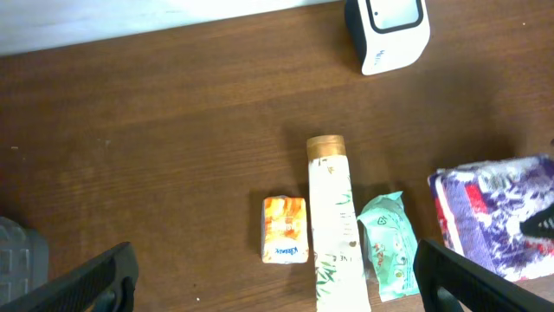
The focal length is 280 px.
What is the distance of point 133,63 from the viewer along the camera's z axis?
0.42 m

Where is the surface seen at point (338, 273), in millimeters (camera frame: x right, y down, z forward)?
(67, 130, 313)

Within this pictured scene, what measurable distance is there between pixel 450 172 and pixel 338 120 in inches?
6.13

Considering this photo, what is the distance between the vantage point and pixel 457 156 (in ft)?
1.28

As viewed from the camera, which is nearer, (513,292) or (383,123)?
(513,292)

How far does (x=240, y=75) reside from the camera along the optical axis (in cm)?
41.9

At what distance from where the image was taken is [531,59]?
434mm

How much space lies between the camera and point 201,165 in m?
0.38

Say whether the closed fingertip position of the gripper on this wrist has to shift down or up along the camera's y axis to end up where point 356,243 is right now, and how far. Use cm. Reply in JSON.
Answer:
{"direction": "down", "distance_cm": 6.5}

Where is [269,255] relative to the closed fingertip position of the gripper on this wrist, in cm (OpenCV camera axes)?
(-0.9, 8.2, 23.6)

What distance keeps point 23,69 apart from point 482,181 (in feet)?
2.12

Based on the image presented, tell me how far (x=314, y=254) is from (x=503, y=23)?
475 millimetres

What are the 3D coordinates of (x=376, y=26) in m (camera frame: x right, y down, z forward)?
(0.128, -0.170, 0.364)

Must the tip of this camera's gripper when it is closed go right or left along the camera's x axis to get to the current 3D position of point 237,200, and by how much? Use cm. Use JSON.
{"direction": "left", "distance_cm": 5.2}

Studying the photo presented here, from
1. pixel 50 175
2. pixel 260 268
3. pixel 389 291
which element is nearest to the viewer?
pixel 389 291

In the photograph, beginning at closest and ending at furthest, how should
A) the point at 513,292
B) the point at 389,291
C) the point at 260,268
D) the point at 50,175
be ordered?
the point at 513,292
the point at 389,291
the point at 260,268
the point at 50,175

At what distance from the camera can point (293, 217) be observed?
34.3 cm

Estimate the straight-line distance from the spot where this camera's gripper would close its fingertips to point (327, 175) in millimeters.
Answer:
248

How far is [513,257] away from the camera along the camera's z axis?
0.30m

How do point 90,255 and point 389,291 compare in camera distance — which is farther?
point 90,255

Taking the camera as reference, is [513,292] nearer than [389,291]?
Yes

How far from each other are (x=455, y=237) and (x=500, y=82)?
0.27 m

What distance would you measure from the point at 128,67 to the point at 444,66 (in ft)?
1.58

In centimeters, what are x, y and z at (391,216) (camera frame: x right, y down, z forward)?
(12.8, 6.7, 31.6)

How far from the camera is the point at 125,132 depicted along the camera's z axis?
39.4 centimetres

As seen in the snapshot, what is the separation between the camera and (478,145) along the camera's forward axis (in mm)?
396

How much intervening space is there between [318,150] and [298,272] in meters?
0.15
